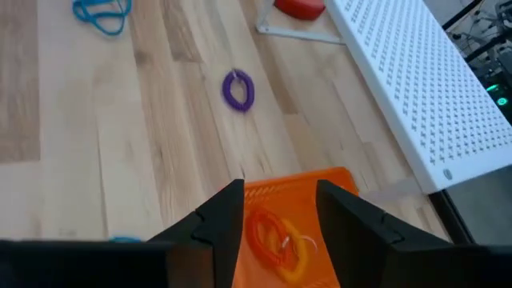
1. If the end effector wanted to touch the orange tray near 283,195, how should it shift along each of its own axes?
right by 1.8 cm / down by 9.4 cm / forward by 15.0 cm
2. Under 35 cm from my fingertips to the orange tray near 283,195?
yes
